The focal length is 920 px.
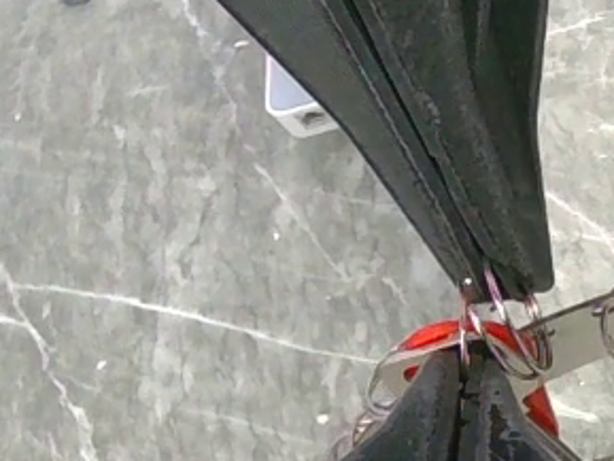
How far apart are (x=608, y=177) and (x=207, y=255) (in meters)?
0.204

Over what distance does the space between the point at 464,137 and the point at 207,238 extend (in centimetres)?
36.1

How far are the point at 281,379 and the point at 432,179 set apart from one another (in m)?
0.300

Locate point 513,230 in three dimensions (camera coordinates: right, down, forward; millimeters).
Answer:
(31, 0, 137)

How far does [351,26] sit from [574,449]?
26.2 cm

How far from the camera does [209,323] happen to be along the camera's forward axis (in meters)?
0.458

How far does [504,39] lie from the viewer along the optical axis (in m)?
0.147

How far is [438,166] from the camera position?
0.133 metres

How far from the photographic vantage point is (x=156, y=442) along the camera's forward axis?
17.49 inches

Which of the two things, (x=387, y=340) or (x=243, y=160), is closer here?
(x=387, y=340)

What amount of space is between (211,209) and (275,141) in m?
0.047

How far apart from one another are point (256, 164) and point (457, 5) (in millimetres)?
371

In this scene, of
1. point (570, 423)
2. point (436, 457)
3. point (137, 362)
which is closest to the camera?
point (436, 457)

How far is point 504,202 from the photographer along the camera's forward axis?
0.135m

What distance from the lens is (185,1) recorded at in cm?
57.2

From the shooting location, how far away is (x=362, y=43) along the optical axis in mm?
125

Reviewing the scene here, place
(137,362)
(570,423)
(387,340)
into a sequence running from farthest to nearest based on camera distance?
(137,362), (387,340), (570,423)

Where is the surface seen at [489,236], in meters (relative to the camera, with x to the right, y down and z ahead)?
(0.028, 0.001, 0.138)

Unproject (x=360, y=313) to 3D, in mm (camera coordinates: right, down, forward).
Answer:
(25, 37, 418)

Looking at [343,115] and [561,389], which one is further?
[561,389]

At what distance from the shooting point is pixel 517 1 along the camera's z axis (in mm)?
150

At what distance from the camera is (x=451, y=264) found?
0.477 ft

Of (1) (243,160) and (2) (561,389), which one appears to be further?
(1) (243,160)
